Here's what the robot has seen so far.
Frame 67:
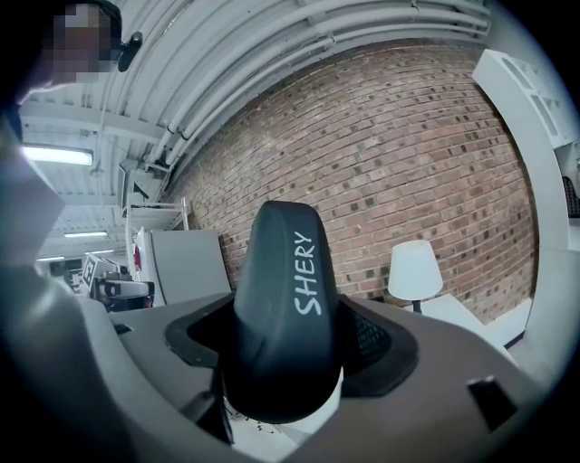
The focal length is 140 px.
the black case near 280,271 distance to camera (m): 0.08
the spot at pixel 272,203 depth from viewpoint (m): 0.12
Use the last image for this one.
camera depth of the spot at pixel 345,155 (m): 0.66
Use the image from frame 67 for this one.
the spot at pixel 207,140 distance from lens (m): 1.29
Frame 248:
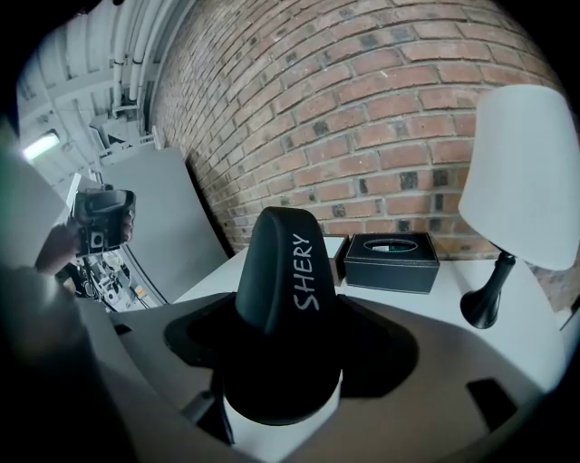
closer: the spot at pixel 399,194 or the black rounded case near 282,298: black rounded case near 282,298
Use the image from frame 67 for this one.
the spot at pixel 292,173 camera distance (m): 0.81
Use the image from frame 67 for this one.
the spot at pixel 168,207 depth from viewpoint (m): 1.40
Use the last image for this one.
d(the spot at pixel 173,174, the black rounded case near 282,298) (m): 0.97
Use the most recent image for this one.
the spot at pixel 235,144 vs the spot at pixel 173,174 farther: spot at pixel 173,174
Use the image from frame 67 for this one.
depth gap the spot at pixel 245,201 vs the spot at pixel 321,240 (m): 0.90
